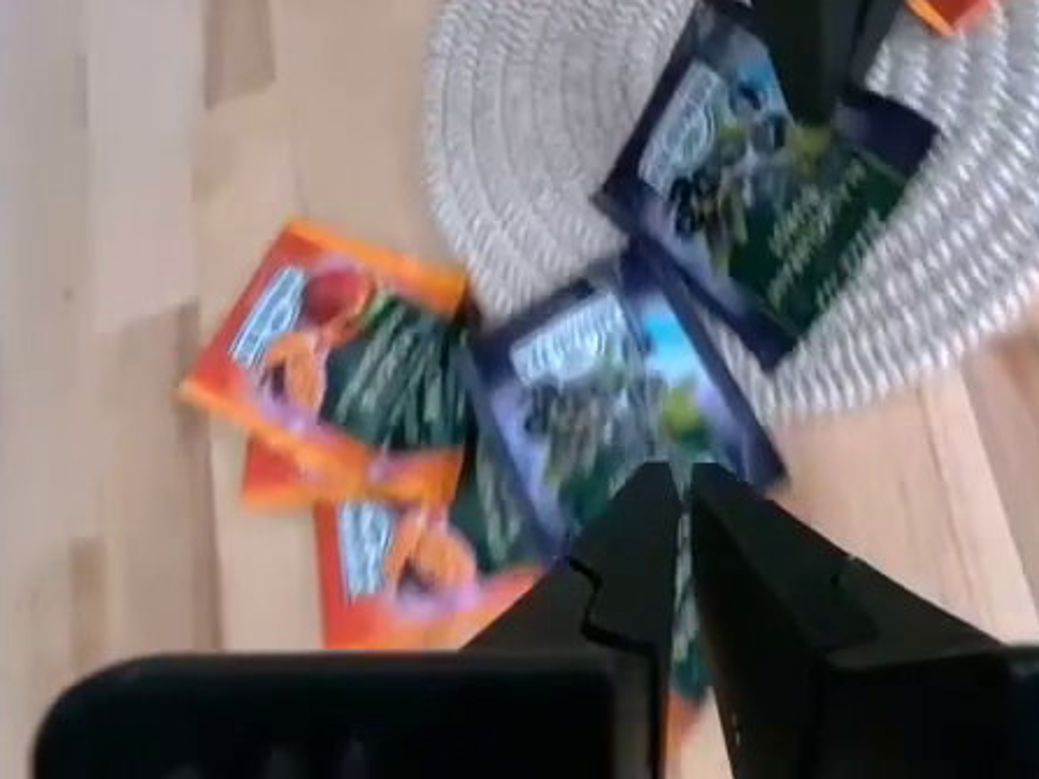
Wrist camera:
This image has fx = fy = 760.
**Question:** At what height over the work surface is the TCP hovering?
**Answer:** 8.9 cm

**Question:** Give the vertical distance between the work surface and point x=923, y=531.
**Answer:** 0.0 cm

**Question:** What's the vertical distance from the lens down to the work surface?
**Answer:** 19.9 cm

